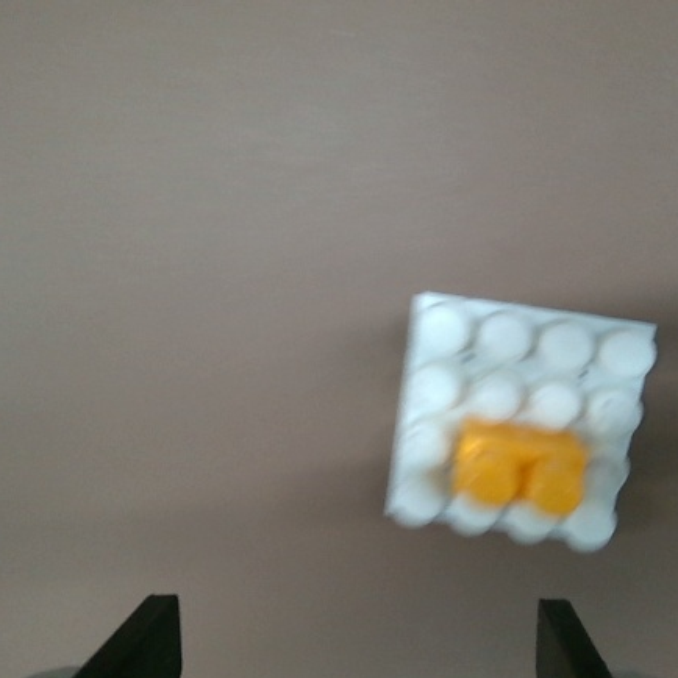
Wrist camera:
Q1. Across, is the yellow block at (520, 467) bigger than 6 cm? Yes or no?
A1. No.

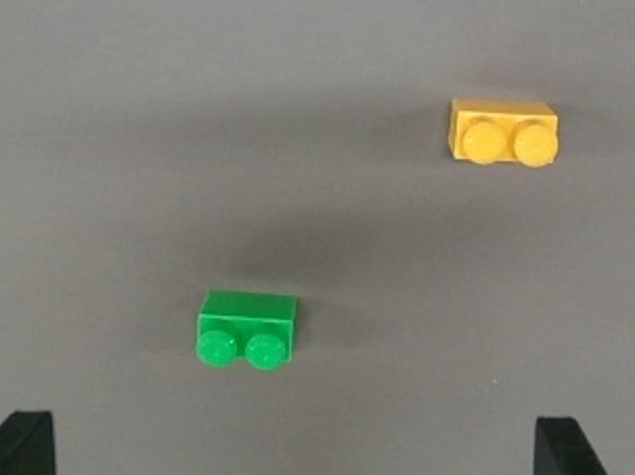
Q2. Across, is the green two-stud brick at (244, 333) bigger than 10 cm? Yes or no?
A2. No.

